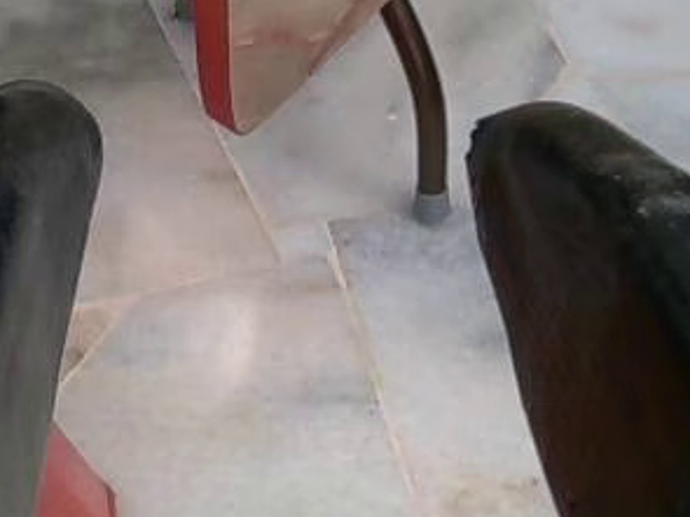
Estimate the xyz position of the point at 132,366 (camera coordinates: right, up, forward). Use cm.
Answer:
(-14.2, -7.1, 62.8)

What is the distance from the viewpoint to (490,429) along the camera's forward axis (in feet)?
2.12

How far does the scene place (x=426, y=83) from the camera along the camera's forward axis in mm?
628

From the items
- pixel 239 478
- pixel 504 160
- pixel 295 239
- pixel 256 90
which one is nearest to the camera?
pixel 504 160

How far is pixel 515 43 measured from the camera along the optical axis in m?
0.82

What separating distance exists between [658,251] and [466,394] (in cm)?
59.5

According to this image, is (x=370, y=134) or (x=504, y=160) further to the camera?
(x=370, y=134)

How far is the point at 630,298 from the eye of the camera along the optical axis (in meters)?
0.07

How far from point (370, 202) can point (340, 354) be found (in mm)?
125

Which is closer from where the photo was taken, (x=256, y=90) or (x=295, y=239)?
(x=256, y=90)

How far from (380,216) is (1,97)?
63.4 centimetres

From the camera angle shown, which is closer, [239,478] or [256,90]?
[256,90]

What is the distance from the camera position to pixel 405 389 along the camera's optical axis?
650mm

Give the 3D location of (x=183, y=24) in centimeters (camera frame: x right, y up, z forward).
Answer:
(-13.7, 19.8, 77.8)

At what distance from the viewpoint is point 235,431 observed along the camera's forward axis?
61.8 centimetres

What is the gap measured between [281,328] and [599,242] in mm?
589

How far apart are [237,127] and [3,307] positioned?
0.37 m

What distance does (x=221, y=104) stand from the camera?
16.25 inches

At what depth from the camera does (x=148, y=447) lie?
0.60 meters

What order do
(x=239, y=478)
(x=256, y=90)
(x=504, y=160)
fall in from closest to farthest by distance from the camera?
(x=504, y=160), (x=256, y=90), (x=239, y=478)

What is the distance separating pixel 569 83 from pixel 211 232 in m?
0.33

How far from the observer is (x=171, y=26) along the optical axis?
2.548ft

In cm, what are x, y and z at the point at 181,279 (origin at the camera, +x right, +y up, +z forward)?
(-11.6, -1.4, 66.4)
